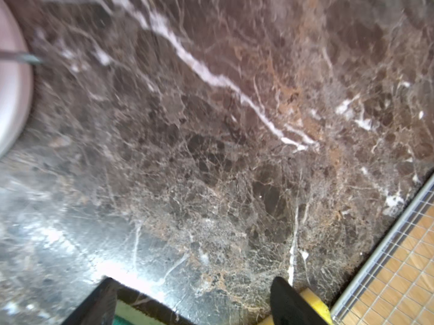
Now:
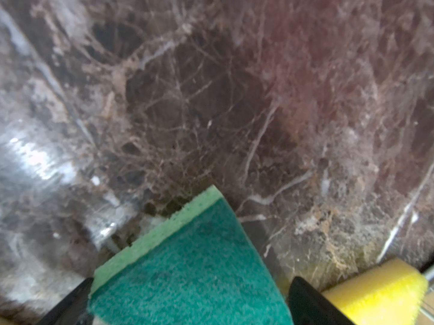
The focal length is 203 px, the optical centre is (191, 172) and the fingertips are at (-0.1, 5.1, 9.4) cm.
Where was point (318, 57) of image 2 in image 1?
[157, 190]
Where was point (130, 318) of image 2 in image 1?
out of view
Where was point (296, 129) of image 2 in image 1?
[161, 233]
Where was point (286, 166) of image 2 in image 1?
[165, 256]
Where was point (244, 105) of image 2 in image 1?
[116, 233]
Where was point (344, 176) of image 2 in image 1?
[218, 247]
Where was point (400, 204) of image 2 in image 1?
[283, 250]
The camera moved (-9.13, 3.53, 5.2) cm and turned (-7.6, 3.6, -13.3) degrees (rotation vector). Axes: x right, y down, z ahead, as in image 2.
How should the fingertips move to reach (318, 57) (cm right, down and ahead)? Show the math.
Match in image 1: (157, 190)
Lens distortion: small
With the camera's turn undone = (157, 190) rotated by (7.6, -3.6, 13.3) degrees = (144, 153)
Shift in x = 144 - 318 = -174 px
Pixels from centre = 144 - 191 = -47 px
Depth = (focal length × move right - pixels from centre × move ahead) / shift = (203 × (-9.13) - (-47) × 5.2) / (-174) = (-1853.39 - (-244.4)) / (-174) = -1608.99 / (-174) = 9.2 cm
Right of the camera ≈ 5.8 cm
Down from the camera ≈ -4.9 cm
From the fingertips = (right, down, depth) - fingertips = (5.8, -4.9, 9.2) - (-0.1, 5.1, 9.4) = (5.9, -10.0, -0.2) cm
If I closed now, would that point be between the fingertips? no
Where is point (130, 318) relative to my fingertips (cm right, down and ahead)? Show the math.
Match in image 1: out of view, so can't triangulate
Depth ≈ 9.0 cm
Right of the camera ≈ -2.7 cm
Down from the camera ≈ 6.0 cm
From the fingertips = (right, down, depth) - fingertips = (-2.7, 6.0, 9.0) - (-0.1, 5.1, 9.4) = (-2.6, 0.9, -0.4) cm
If I closed now, would that point be between the fingertips? maybe
